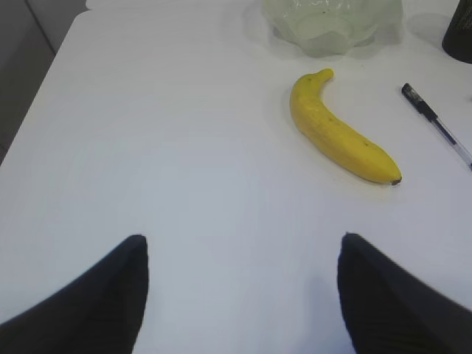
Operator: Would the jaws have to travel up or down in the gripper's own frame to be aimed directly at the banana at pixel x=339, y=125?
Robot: Down.
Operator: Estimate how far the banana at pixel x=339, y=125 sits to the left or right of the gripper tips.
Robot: 11.4 centimeters to the right.
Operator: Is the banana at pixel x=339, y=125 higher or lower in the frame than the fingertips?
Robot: Higher.
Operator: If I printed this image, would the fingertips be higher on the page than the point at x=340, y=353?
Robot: Yes.
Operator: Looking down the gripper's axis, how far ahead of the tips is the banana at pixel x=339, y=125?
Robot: About 30.6 centimeters.
